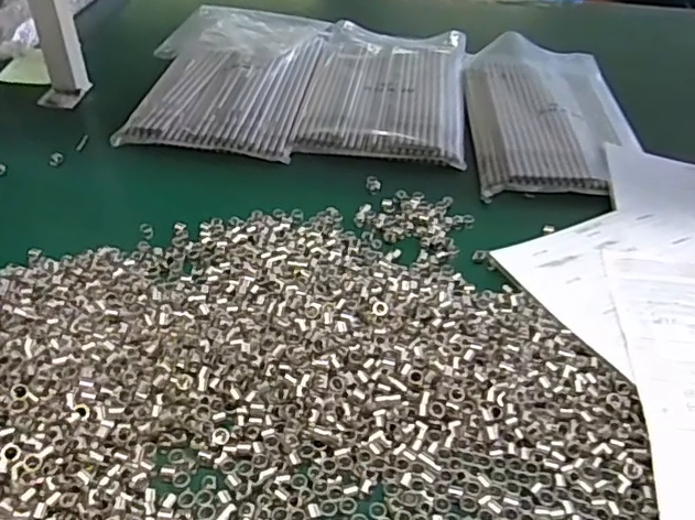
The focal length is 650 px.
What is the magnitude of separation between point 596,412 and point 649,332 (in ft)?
0.29

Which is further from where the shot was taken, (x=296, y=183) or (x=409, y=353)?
(x=296, y=183)

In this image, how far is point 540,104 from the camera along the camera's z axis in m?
0.76

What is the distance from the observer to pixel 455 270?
0.55 meters

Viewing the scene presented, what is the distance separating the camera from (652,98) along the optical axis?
0.96m

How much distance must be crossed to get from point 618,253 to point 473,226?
5.13 inches

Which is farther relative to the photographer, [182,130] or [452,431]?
[182,130]

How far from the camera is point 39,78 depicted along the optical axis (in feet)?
2.68

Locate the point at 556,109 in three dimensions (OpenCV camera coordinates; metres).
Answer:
(0.242, -0.174, 0.752)

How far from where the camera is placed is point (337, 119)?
73.2 cm

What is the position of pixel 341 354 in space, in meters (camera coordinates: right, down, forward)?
(-0.004, 0.065, 0.448)

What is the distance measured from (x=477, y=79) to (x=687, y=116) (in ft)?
1.12

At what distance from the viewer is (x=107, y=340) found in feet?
1.48

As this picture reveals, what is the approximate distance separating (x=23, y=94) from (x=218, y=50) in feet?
0.78

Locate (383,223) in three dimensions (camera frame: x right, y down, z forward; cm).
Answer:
(3.4, -3.4, 60.2)

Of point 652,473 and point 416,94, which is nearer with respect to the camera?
point 652,473

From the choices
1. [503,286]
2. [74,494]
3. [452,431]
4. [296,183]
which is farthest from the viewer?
[296,183]

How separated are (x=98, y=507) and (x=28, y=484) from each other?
0.150ft

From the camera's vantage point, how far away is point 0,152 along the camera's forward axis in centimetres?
68.2

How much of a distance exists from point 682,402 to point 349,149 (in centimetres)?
41.3

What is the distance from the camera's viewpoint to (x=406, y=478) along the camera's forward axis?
394 millimetres

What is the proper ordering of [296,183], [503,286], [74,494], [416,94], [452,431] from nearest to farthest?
[74,494] → [452,431] → [503,286] → [296,183] → [416,94]

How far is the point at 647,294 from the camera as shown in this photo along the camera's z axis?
512 millimetres
